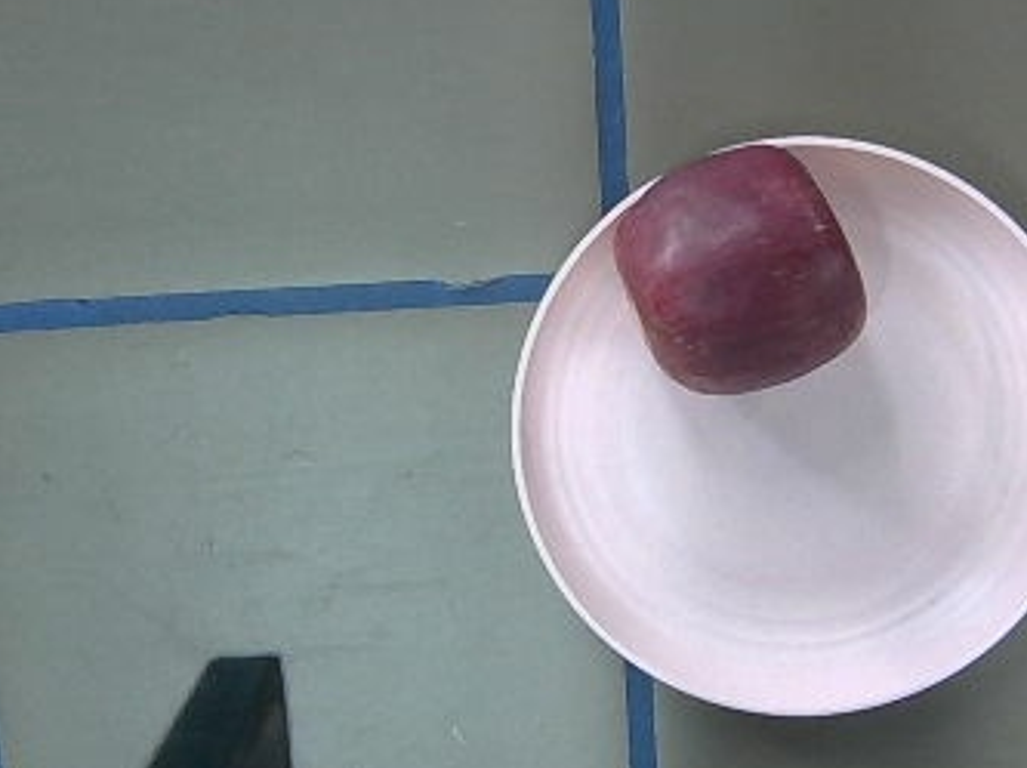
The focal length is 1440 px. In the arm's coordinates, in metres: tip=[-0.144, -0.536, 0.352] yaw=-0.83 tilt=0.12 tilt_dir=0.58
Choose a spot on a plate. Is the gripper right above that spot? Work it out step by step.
Plate: pixel (837, 532)
Going straight down, the gripper lands at: (652, 368)
Offset right in the picture: about 0.065 m
Offset up in the picture: about -0.059 m
Picture right, in the arm's axes = (cos(yaw), sin(yaw)) = (cos(-0.83), sin(-0.83)) = (0.675, -0.738)
Picture up, in the arm's axes = (-sin(yaw), cos(yaw)) = (0.738, 0.675)
Move = offset right * picture right + offset up * picture up = 0.065 * (0.675, -0.738) + (-0.059) * (0.738, 0.675) = (0.000, -0.088) m
Goal = tip + move = (-0.144, -0.536) + (0.000, -0.088) = (-0.144, -0.624) m
Distance to move = sqrt(0.000^2 + (-0.088)^2) = 0.088 m
Lined up (within 0.02 m)? 0.088 >= 0.02, so no
